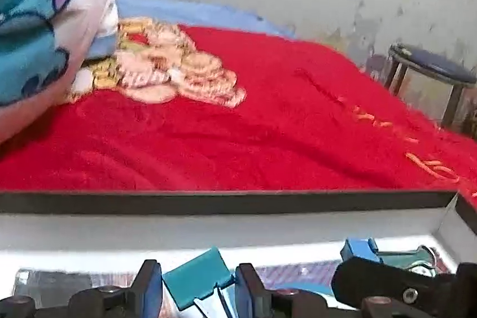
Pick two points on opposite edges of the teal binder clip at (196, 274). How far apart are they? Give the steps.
True size ≈ 1.5 cm
Opposite edges: (189, 260), (209, 296)
Apparent size = √((209 − 189)² + (296 − 260)²) = 41 px
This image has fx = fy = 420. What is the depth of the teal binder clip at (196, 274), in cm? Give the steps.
Distance = focal length × true size ÷ apparent size = 420 × 1.5 ÷ 41 = 15.4 cm
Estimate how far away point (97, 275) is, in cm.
20.2
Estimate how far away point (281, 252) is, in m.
0.24
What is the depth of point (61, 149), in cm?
30.8
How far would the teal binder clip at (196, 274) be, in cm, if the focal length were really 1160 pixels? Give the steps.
Distance = focal length × true size ÷ apparent size = 1160 × 1.5 ÷ 41 = 42.4 cm
